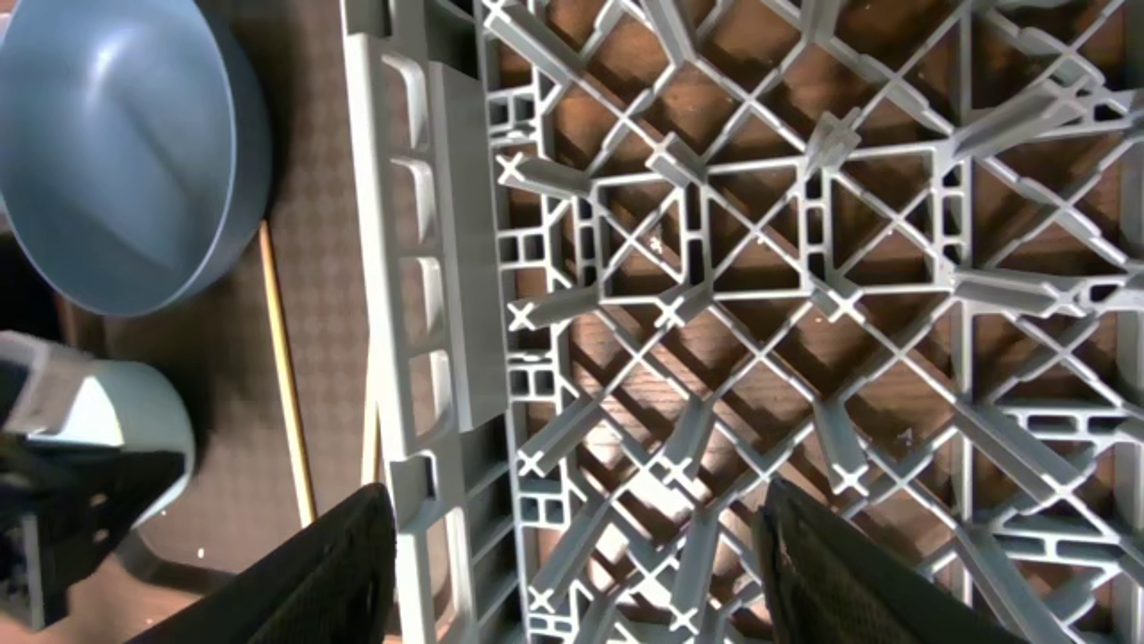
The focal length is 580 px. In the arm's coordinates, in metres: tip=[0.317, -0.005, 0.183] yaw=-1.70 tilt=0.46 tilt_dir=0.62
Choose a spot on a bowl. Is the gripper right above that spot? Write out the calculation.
Bowl: pixel (117, 421)
Spot straight below the gripper: (697, 356)
Error right in the picture ≈ -0.323 m
Error up in the picture ≈ -0.051 m
Picture right, in the arm's axes = (cos(yaw), sin(yaw)) = (cos(-1.70), sin(-1.70)) = (-0.129, -0.992)
Picture up, in the arm's axes = (-sin(yaw), cos(yaw)) = (0.992, -0.129)
Move = error right × picture right + error up × picture up = -0.323 × (-0.129, -0.992) + (-0.051) × (0.992, -0.129) = (-0.009, 0.327) m
New position = tip + move = (0.317, -0.005) + (-0.009, 0.327) = (0.308, 0.322) m
Length of the move = √((-0.009)² + 0.327²) = 0.327 m
Lined up (within 0.02 m)? 0.327 ≥ 0.02, so no
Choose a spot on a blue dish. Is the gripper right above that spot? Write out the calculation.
Blue dish: pixel (117, 151)
Spot straight below the gripper: (697, 356)
Error right in the picture ≈ -0.378 m
Error up in the picture ≈ 0.114 m
Picture right, in the arm's axes = (cos(yaw), sin(yaw)) = (cos(-1.70), sin(-1.70)) = (-0.129, -0.992)
Picture up, in the arm's axes = (-sin(yaw), cos(yaw)) = (0.992, -0.129)
Move = error right × picture right + error up × picture up = -0.378 × (-0.129, -0.992) + 0.114 × (0.992, -0.129) = (0.162, 0.360) m
New position = tip + move = (0.317, -0.005) + (0.162, 0.360) = (0.479, 0.355) m
Length of the move = √(0.162² + 0.360²) = 0.395 m
Lined up (within 0.02 m)? 0.395 ≥ 0.02, so no
